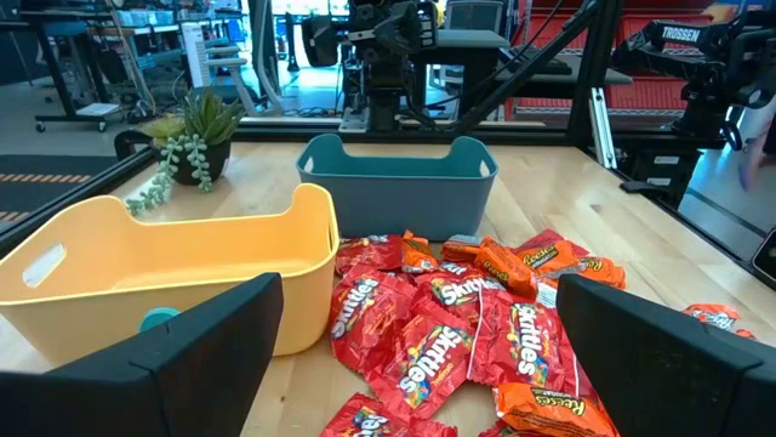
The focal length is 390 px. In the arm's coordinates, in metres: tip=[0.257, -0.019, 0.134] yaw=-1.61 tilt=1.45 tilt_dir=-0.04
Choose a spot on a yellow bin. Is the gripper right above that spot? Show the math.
Yellow bin: pixel (103, 267)
Going straight down, the gripper lands: below the picture
Error right in the picture: about -0.248 m
Error up in the picture: about 0.180 m
Picture right, in the arm's axes = (cos(yaw), sin(yaw)) = (cos(-1.61), sin(-1.61)) = (-0.039, -0.999)
Picture up, in the arm's axes = (-sin(yaw), cos(yaw)) = (0.999, -0.039)
Move = error right * picture right + error up * picture up = -0.248 * (-0.039, -0.999) + 0.180 * (0.999, -0.039) = (0.189, 0.241) m
Target = tip + move = (0.257, -0.019) + (0.189, 0.241) = (0.446, 0.222) m
Length of the move = sqrt(0.189^2 + 0.241^2) = 0.306 m
Lined up (within 0.02 m)? 0.306 >= 0.02, so no
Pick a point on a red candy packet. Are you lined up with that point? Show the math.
Red candy packet: pixel (418, 376)
Going straight down, the gripper lands: below the picture
Error right in the picture: about 0.007 m
Error up in the picture: about 0.091 m
Picture right, in the arm's axes = (cos(yaw), sin(yaw)) = (cos(-1.61), sin(-1.61)) = (-0.039, -0.999)
Picture up, in the arm's axes = (-sin(yaw), cos(yaw)) = (0.999, -0.039)
Move = error right * picture right + error up * picture up = 0.007 * (-0.039, -0.999) + 0.091 * (0.999, -0.039) = (0.091, -0.011) m
Target = tip + move = (0.257, -0.019) + (0.091, -0.011) = (0.348, -0.030) m
Length of the move = sqrt(0.091^2 + (-0.011)^2) = 0.092 m
Lined up (within 0.02 m)? 0.092 >= 0.02, so no
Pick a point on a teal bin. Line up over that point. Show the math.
Teal bin: pixel (421, 194)
Going straight down, the gripper lands: below the picture
Error right in the picture: about 0.018 m
Error up in the picture: about 0.258 m
Picture right, in the arm's axes = (cos(yaw), sin(yaw)) = (cos(-1.61), sin(-1.61)) = (-0.039, -0.999)
Picture up, in the arm's axes = (-sin(yaw), cos(yaw)) = (0.999, -0.039)
Move = error right * picture right + error up * picture up = 0.018 * (-0.039, -0.999) + 0.258 * (0.999, -0.039) = (0.257, -0.028) m
Target = tip + move = (0.257, -0.019) + (0.257, -0.028) = (0.514, -0.047) m
Length of the move = sqrt(0.257^2 + (-0.028)^2) = 0.259 m
Lined up before moving (within 0.02 m)? 0.259 >= 0.02, so no
